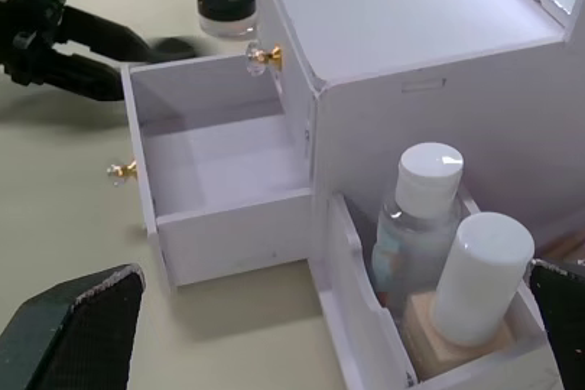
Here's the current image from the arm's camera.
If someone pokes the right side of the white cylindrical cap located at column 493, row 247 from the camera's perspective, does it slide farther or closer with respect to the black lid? closer
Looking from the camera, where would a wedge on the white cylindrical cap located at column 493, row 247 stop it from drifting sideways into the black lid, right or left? left
